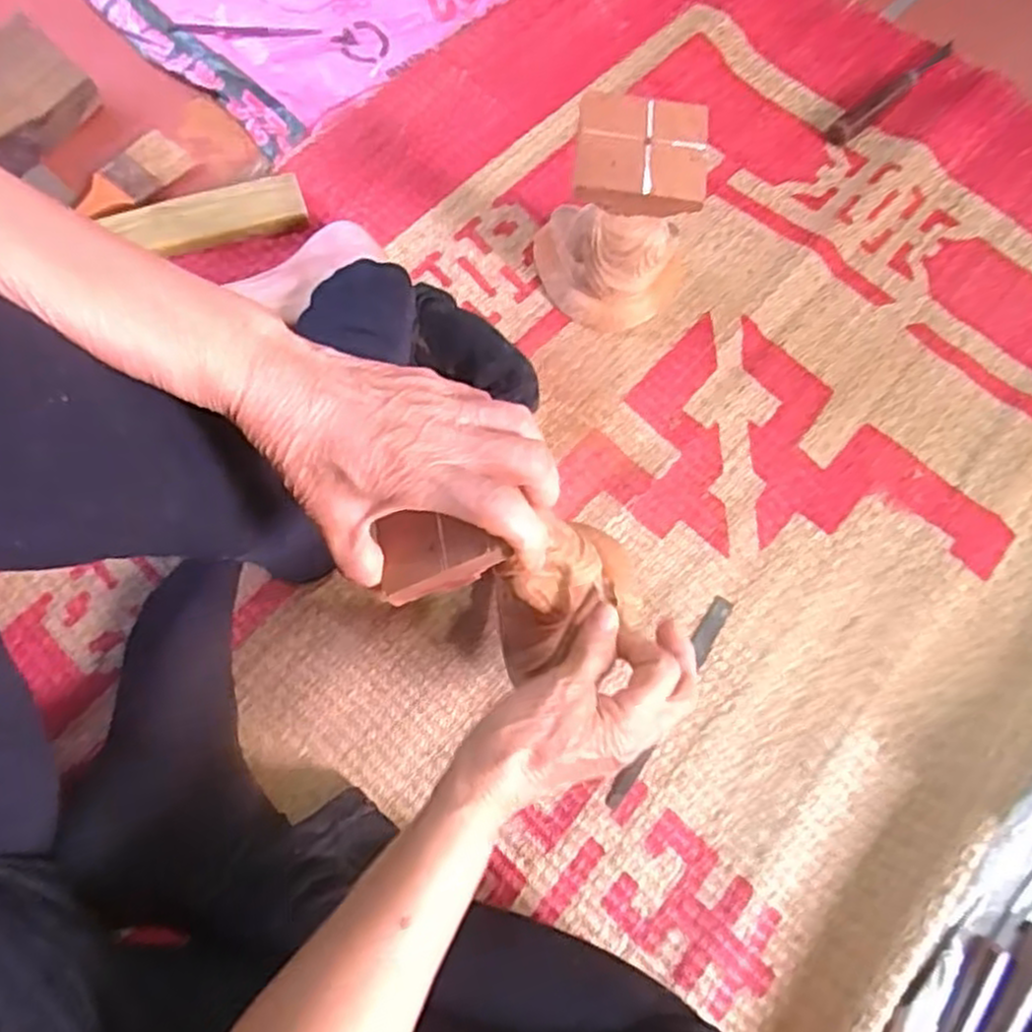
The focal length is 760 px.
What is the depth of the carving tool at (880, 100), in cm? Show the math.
Edges: (827, 141), (952, 45)
Real size across the view ≈ 14.2 cm
Size in pixels = √((952 − 827)² + (141 − 45)²) = 158 px
Distance from the camera = focal length × real size ÷ size in pixels = 760 × 14.2 ÷ 158 = 68.3 cm
